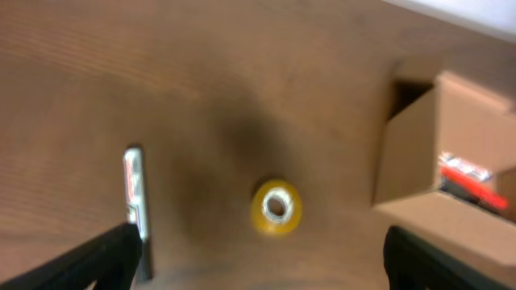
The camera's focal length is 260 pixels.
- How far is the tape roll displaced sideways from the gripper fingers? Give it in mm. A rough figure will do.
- Right: 19 mm
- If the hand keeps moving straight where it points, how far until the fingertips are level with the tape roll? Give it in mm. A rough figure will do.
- 163 mm
